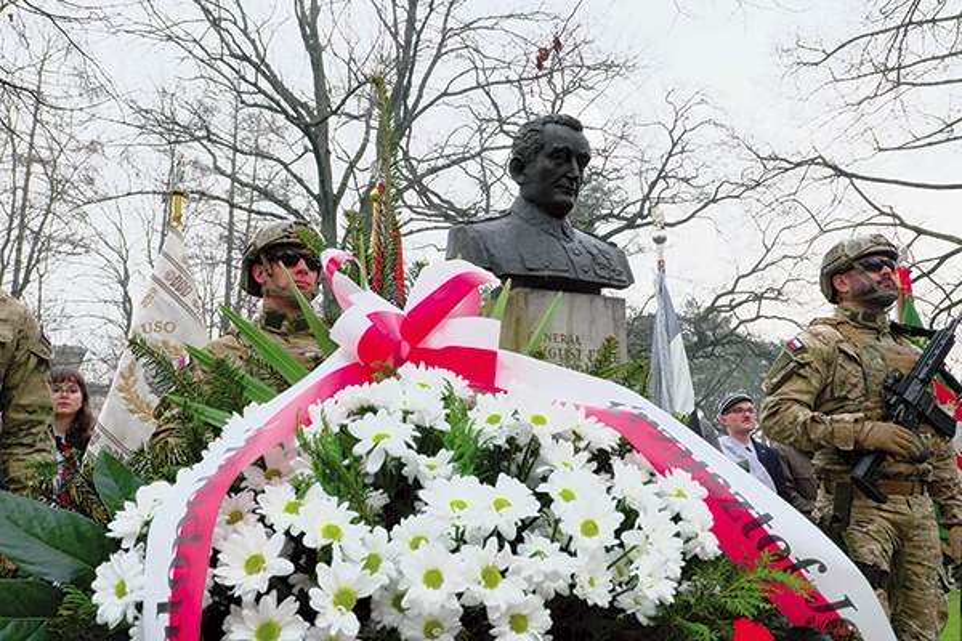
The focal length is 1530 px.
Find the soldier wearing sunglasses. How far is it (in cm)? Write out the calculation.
Location: (276, 298)
Endpoints: (263, 380), (289, 221)
Size in pixels = sqrt((289 - 263)^2 + (380 - 221)^2) = 161 px
Actual size: about 50.4 cm
Depth = focal length * actual size / size in pixels = 1530 * 50.4 / 161 = 479.0 cm
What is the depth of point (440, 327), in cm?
324.9
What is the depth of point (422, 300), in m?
3.238
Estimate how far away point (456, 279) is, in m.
3.250
